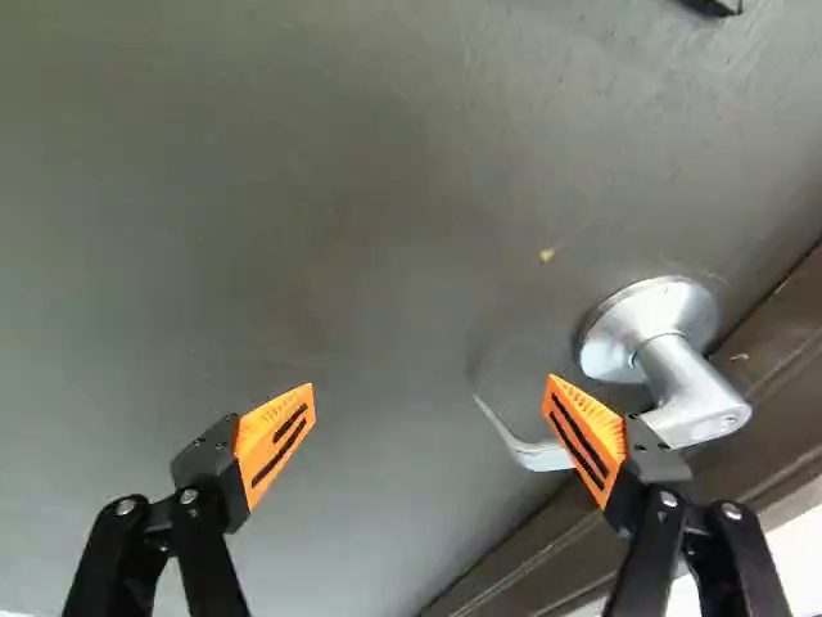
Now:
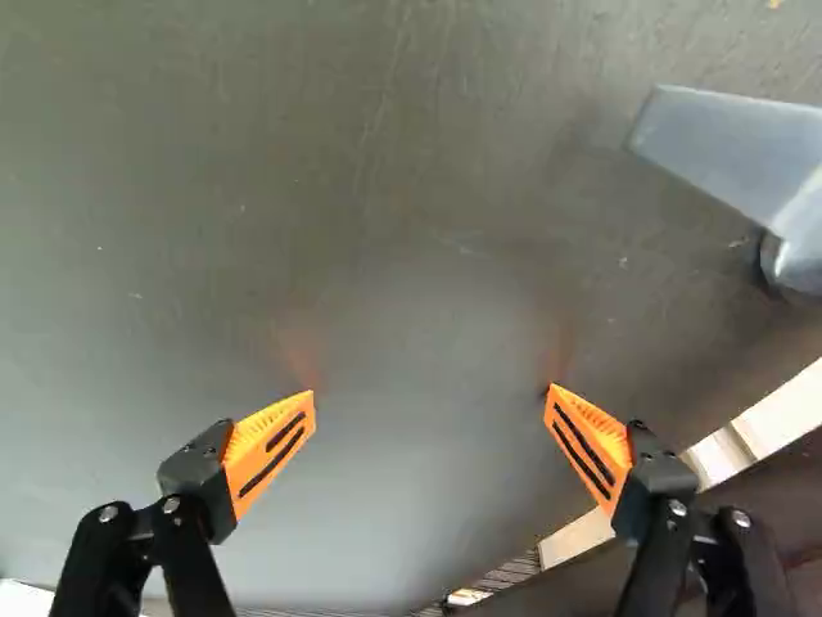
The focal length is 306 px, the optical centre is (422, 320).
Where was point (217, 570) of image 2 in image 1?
on the gripper
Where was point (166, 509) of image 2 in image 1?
on the gripper
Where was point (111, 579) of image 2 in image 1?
on the gripper
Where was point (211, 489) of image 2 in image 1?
on the gripper
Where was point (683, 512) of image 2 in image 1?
on the gripper
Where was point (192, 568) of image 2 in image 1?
on the gripper
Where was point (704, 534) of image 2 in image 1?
on the gripper
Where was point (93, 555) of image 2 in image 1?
on the gripper
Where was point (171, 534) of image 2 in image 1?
on the gripper
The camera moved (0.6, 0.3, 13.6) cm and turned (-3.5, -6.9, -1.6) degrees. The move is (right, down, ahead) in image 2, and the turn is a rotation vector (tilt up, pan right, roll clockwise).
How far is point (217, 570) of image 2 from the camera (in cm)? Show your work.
Same point in image 1: it moves with the camera, so can't triangulate
Depth by eye ~ 8.3 cm
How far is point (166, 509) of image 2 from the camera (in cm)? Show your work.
Same point in image 1: it moves with the camera, so can't triangulate
Depth by eye ~ 9.7 cm
